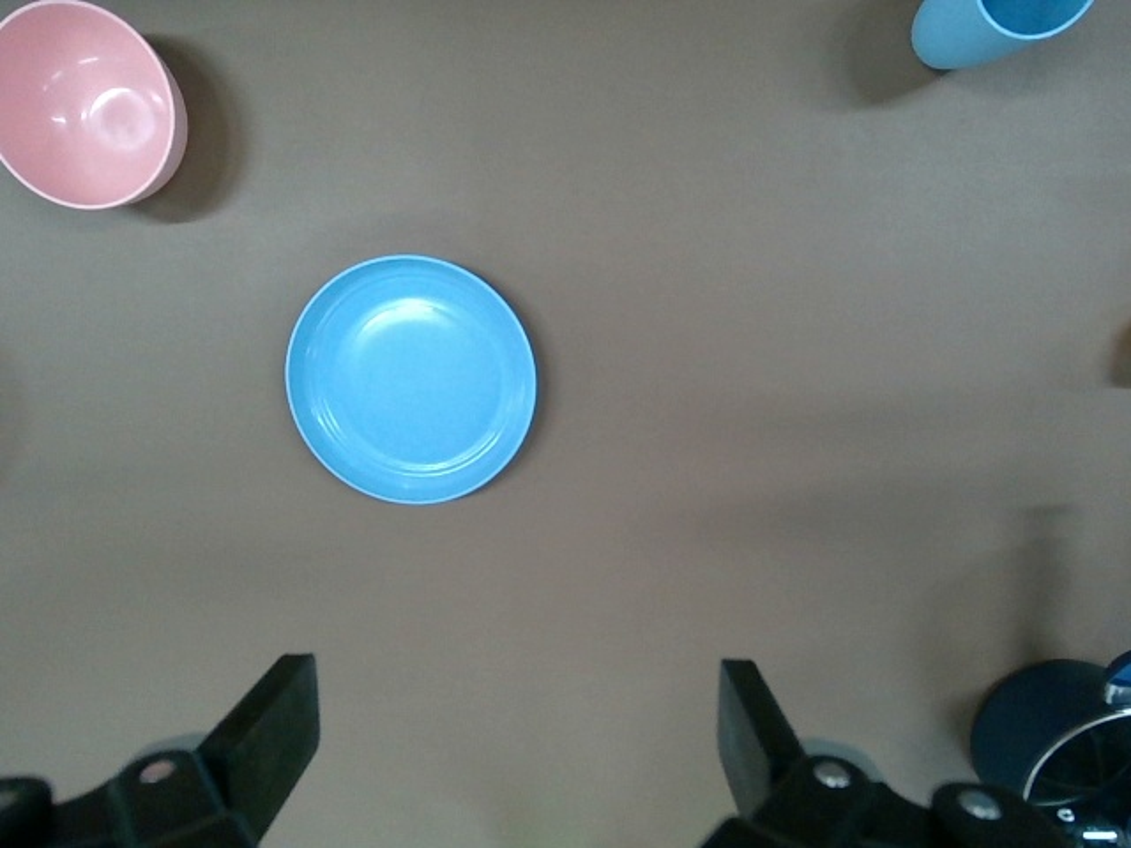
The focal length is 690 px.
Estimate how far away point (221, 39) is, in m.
0.508
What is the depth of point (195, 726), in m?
0.632
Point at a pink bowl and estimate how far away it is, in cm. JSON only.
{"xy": [92, 105], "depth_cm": 50.5}
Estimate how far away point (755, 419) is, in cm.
56.3
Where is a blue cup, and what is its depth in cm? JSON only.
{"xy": [956, 34], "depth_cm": 44.9}
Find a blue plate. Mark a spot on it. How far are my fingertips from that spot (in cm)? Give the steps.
Where the fingertips would meet: at (524, 675), depth ≈ 16.4 cm
Blue plate: at (410, 361), depth ≈ 55.3 cm
Ahead = object depth − fingertip depth = 55.3 − 16.4 = 38.9 cm
Right of the fingertips ≈ -11.8 cm
Down from the fingertips ≈ -11.3 cm
Distance = √(ahead² + right² + down²) = √(38.9² + (-11.8)² + (-11.3)²) = 42.2 cm
